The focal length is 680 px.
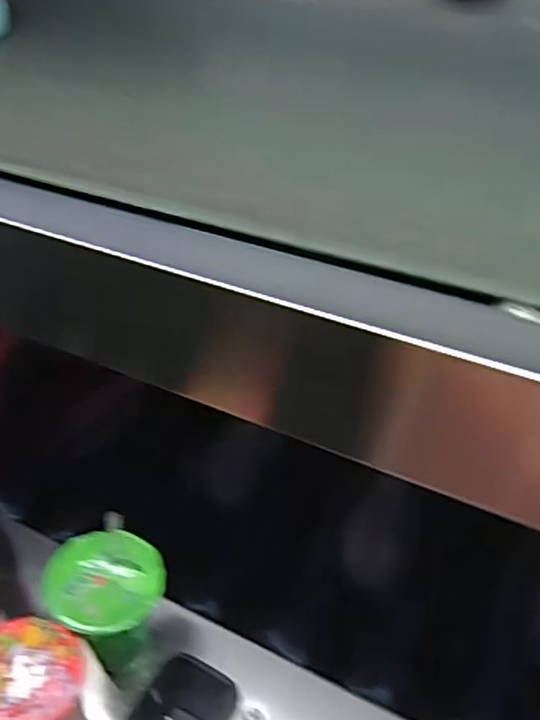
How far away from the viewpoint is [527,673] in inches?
27.07

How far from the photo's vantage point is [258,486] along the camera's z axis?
0.76 meters

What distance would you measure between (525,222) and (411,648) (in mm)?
457

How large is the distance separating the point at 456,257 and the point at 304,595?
447 millimetres

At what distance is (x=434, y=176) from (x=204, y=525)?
1.580 ft

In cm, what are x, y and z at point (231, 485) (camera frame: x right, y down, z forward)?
(-4.6, 14.8, 77.9)

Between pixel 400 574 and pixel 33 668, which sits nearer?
pixel 33 668

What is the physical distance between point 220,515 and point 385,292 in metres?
0.39

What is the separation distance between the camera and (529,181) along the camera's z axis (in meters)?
0.45

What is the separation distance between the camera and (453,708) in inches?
26.69

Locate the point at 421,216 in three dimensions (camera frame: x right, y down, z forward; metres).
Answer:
(0.087, -0.081, 0.421)

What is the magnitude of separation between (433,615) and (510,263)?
0.44 meters

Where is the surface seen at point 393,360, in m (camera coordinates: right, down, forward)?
(0.105, 0.003, 0.611)

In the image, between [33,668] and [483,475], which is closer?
[33,668]

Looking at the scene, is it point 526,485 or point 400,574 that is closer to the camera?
point 526,485

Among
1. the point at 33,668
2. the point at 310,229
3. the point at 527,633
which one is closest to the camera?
the point at 310,229

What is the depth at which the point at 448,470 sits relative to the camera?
23.13 inches

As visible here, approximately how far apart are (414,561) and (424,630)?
69 mm

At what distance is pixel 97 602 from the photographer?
1.746 feet

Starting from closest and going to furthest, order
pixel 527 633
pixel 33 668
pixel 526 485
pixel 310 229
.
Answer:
pixel 310 229, pixel 33 668, pixel 526 485, pixel 527 633

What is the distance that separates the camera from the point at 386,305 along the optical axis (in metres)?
0.49

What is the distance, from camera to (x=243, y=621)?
70.7cm

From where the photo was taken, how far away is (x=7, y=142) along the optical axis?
1.658 feet
